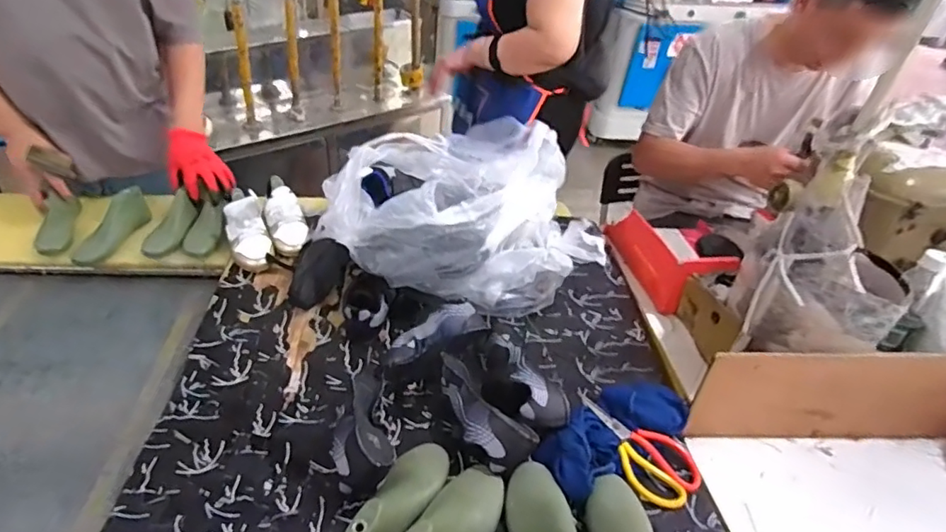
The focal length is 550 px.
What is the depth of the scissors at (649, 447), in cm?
76.9
